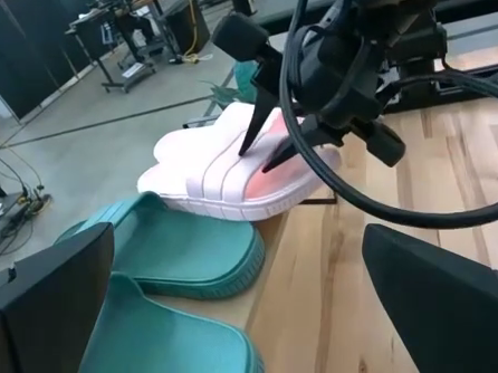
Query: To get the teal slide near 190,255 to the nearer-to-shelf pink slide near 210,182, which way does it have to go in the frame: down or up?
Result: up
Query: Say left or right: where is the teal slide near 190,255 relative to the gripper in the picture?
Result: left
